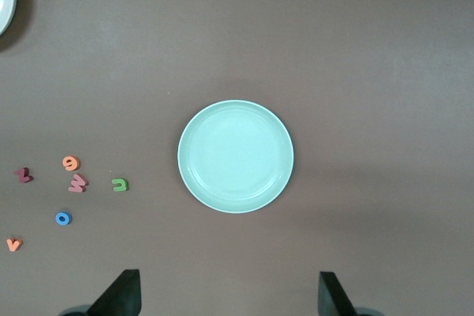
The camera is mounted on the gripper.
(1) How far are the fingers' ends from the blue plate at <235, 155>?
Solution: 0.387 m
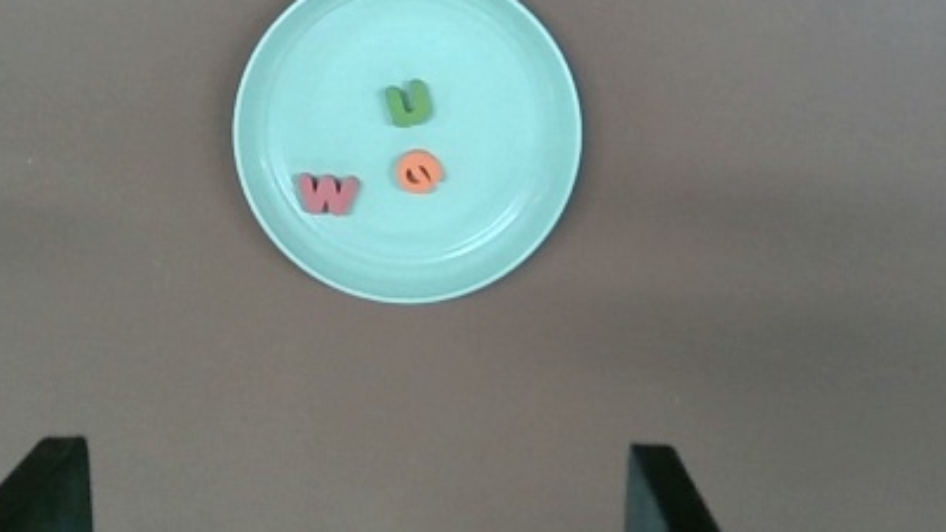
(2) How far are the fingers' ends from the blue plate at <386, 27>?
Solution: 0.386 m
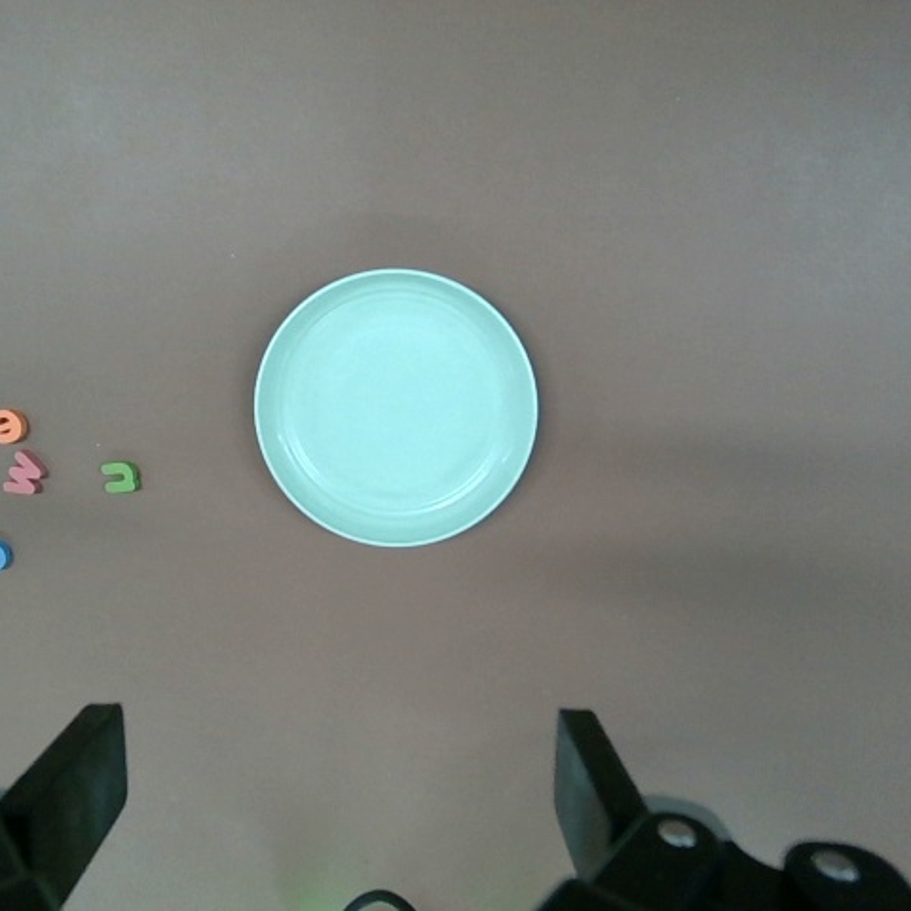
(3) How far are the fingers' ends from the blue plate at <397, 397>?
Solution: 0.383 m
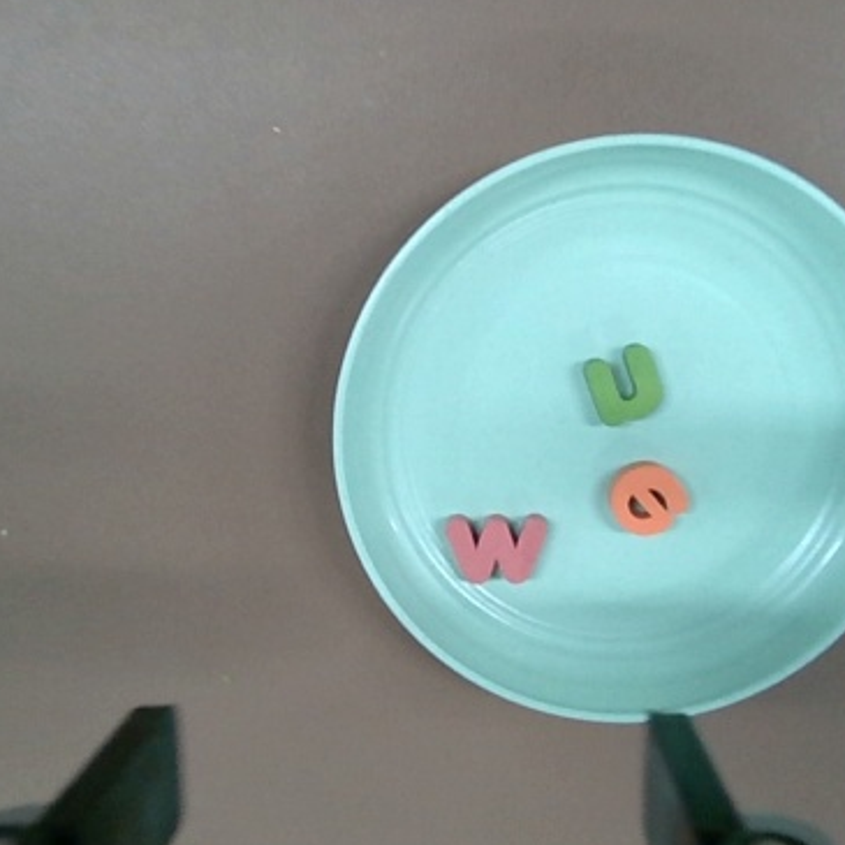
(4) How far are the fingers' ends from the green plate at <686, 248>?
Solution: 0.197 m
